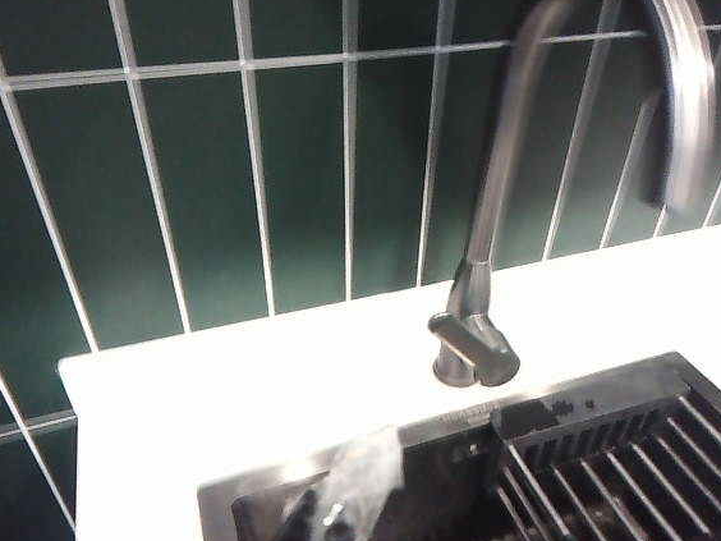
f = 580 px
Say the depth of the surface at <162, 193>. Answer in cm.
45.5

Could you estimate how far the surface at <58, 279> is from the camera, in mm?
466

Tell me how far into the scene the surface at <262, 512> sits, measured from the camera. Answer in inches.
18.6

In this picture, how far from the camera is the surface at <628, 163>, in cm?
60.3

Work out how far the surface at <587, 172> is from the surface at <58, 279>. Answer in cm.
49.8

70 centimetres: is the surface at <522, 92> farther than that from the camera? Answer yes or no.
No.

